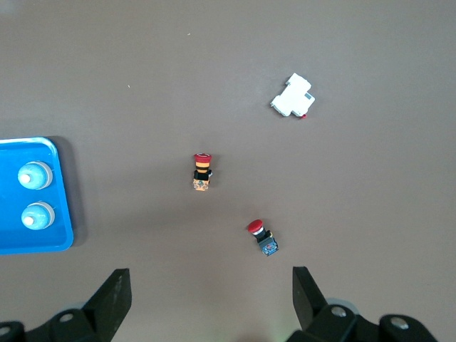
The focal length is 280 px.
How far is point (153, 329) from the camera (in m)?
0.693
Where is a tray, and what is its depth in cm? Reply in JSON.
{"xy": [18, 239], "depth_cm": 65.7}
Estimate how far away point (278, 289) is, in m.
0.661
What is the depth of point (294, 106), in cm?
55.2
